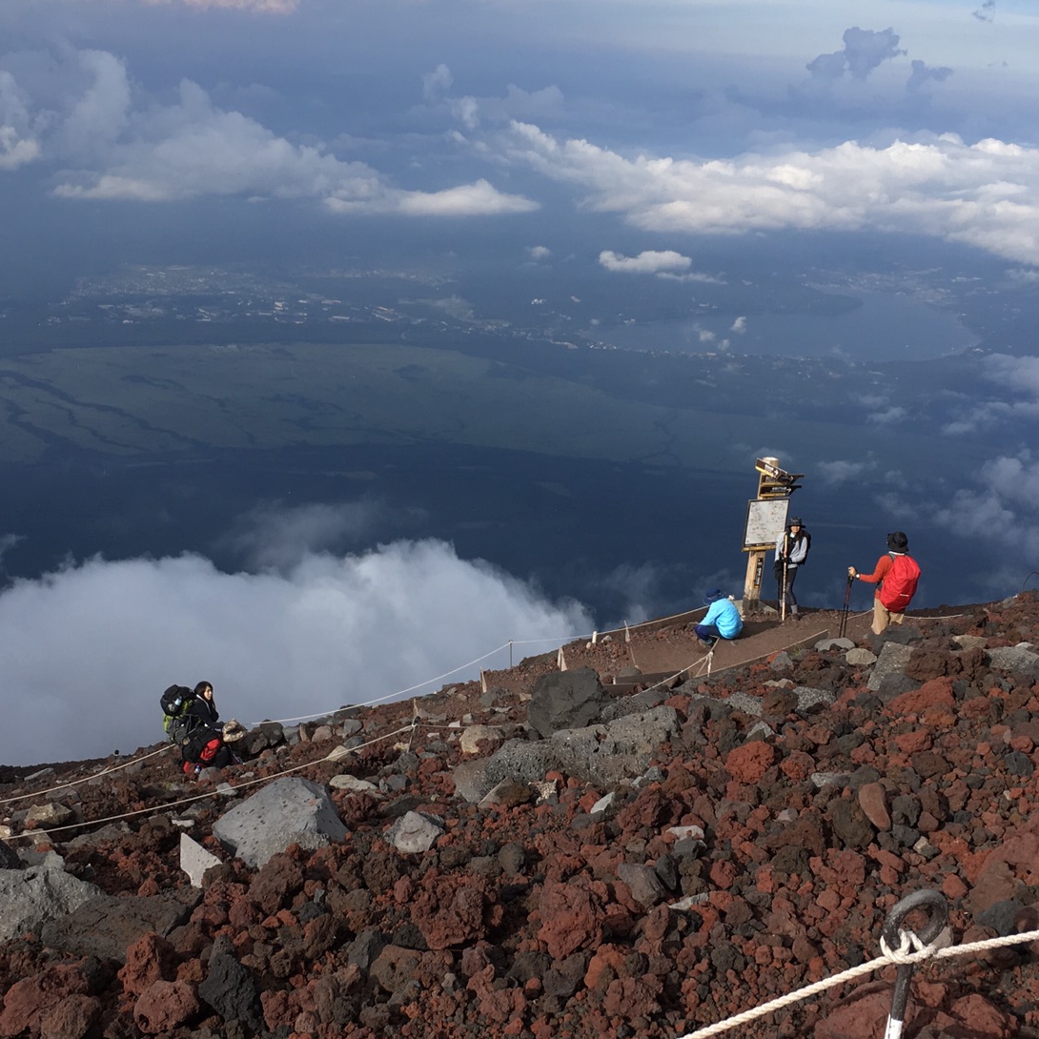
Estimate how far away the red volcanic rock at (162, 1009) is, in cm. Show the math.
Endpoints: (134, 1006), (199, 1006)
Real size ≈ 29.2 cm
Size in pixels = 199 − 134 = 65 px
Focal length ≈ 1050 px
Depth = focal length × real size ÷ size in pixels = 1050 × 29.2 ÷ 65 = 471.7 cm
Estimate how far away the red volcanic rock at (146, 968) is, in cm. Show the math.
Endpoints: (143, 935), (143, 992)
Real size ≈ 27.8 cm
Size in pixels = 992 − 935 = 57 px
Depth = focal length × real size ÷ size in pixels = 1050 × 27.8 ÷ 57 = 512.1 cm
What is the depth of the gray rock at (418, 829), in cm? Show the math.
Endpoints: (431, 817), (399, 852)
Real size ≈ 29.2 cm
Size in pixels = √((431 − 399)² + (852 − 817)²) = 47 px
Depth = focal length × real size ÷ size in pixels = 1050 × 29.2 ÷ 47 = 652.3 cm
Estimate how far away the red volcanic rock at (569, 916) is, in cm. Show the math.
Endpoints: (561, 882), (561, 958)
Real size ≈ 35.4 cm
Size in pixels = 958 − 882 = 76 px
Depth = focal length × real size ÷ size in pixels = 1050 × 35.4 ÷ 76 = 489.1 cm
